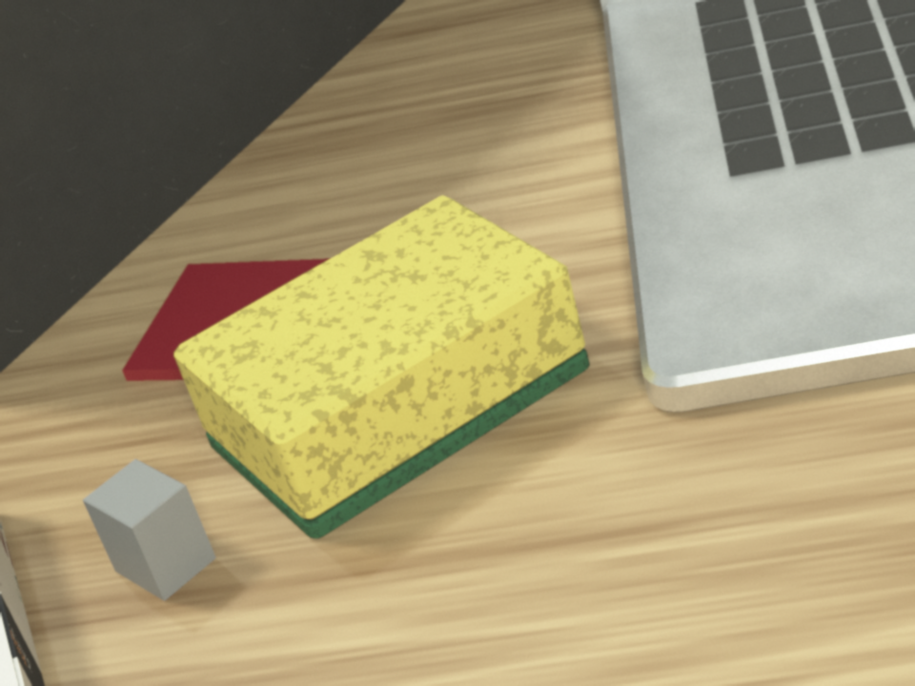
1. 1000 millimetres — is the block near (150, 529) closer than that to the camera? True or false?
true
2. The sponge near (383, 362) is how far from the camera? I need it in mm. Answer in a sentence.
Its depth is about 470 millimetres.
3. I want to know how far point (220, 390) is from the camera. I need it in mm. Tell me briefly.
479 millimetres, roughly.
